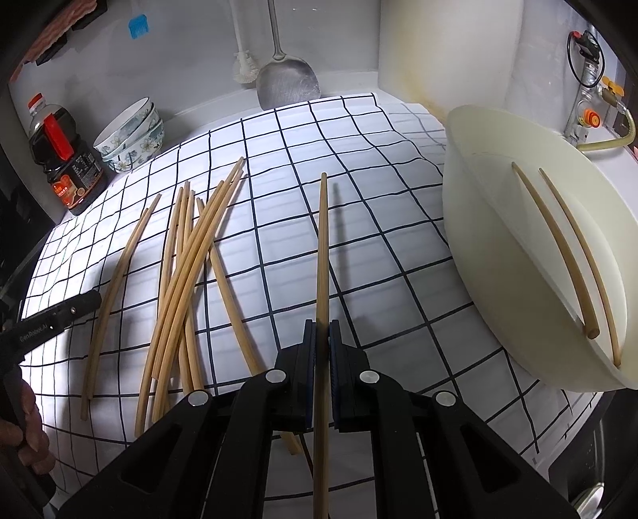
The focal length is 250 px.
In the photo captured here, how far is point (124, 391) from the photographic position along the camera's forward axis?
0.423 ft

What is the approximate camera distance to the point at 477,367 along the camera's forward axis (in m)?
0.124

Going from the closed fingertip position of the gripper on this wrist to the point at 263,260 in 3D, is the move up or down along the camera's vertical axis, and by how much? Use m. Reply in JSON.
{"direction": "up", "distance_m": 0.045}

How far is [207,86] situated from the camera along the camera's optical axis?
0.302m

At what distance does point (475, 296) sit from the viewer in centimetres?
13.5

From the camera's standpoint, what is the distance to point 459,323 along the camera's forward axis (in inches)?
5.58

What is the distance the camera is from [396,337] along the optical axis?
14.4 cm

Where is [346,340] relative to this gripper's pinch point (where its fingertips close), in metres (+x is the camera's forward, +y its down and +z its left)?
(0.017, 0.005, -0.015)

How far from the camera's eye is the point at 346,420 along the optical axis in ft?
0.215

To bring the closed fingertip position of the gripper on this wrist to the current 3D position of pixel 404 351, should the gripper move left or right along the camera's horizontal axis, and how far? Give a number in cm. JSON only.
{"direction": "right", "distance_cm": 5.1}

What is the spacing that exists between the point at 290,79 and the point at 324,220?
0.875 ft

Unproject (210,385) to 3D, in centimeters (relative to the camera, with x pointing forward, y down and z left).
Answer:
(13.5, 7.3, 7.1)

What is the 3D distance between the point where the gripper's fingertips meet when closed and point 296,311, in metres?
0.036

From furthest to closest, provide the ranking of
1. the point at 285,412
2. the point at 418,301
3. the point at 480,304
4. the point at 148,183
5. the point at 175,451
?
1. the point at 148,183
2. the point at 418,301
3. the point at 480,304
4. the point at 285,412
5. the point at 175,451

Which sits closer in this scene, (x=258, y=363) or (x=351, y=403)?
(x=351, y=403)

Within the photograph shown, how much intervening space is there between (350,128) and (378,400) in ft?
1.000

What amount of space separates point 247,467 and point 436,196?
0.235m

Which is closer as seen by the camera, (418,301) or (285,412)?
(285,412)

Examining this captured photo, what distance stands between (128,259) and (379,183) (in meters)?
0.263

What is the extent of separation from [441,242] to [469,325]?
0.070 m

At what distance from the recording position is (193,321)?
15.9cm

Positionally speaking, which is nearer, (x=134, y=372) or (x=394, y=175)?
(x=134, y=372)

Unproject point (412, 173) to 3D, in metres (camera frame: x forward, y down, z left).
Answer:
(0.219, -0.099, -0.092)

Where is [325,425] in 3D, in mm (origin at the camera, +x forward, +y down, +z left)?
(93, 67, -2)

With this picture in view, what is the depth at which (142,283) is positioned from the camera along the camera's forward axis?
0.181 metres

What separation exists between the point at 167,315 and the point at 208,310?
3.3 cm

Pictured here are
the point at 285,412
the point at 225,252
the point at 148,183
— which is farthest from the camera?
the point at 148,183
